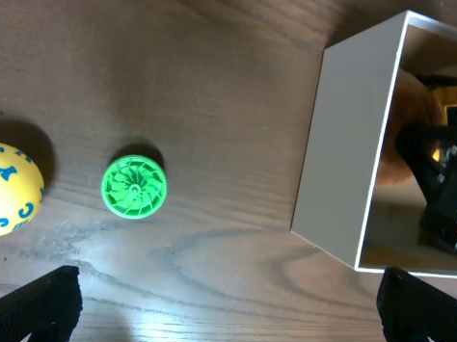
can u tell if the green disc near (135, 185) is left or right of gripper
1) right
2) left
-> 2
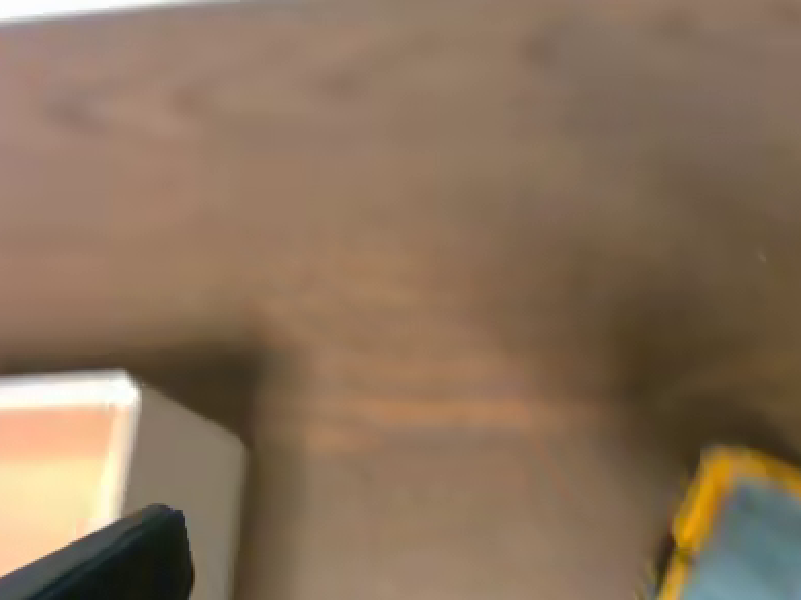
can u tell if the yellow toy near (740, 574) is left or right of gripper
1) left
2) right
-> 2
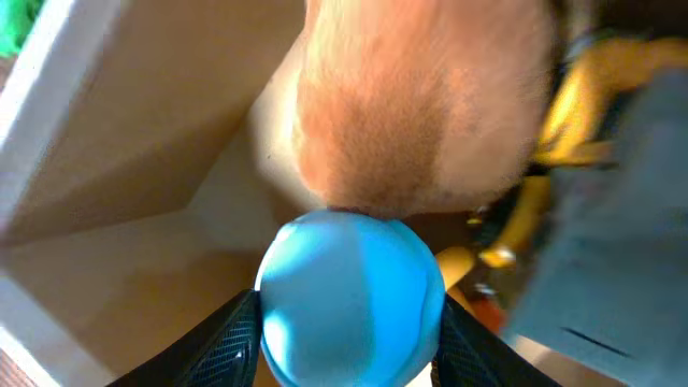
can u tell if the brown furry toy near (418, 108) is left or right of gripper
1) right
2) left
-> 1
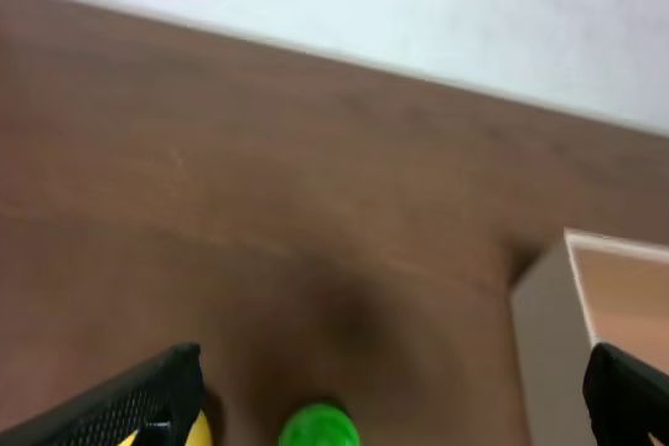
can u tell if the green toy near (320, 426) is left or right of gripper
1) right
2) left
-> 2
